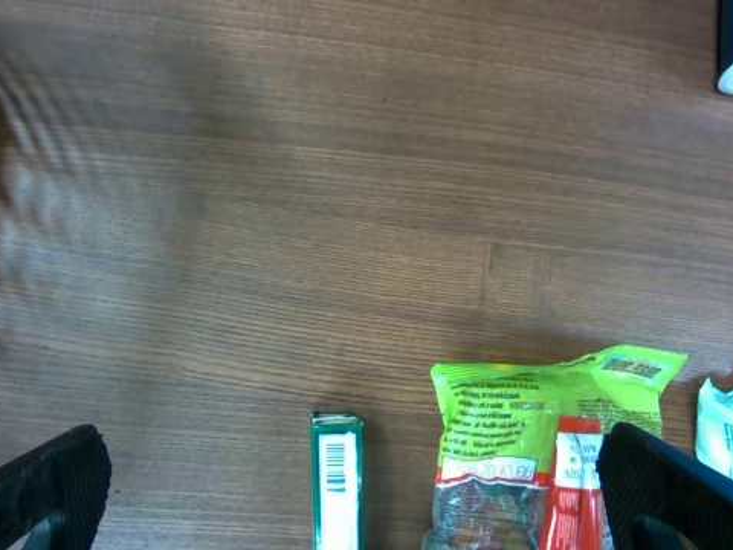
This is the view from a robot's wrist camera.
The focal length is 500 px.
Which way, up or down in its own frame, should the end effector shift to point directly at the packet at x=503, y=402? down
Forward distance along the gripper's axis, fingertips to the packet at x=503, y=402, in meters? 0.118
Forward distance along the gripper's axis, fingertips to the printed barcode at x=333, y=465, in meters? 0.097
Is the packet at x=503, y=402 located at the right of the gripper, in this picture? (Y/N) Y.
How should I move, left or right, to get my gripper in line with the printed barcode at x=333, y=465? left
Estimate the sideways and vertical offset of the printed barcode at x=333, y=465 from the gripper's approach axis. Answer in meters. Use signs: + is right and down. -0.010, 0.108
